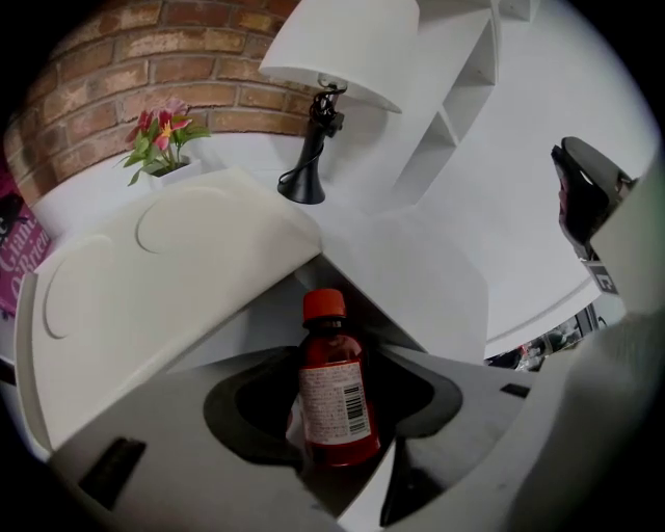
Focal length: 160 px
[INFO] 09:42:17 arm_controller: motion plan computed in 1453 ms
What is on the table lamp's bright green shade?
The lamp's shade is white, not green.
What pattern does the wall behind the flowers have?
Reddish-brown brickwork
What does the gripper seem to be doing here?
Grasping or holding a bottle
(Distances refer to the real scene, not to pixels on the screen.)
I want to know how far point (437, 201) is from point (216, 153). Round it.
0.61 m
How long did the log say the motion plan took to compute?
1453 ms
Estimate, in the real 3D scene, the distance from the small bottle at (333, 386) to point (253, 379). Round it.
0.04 m
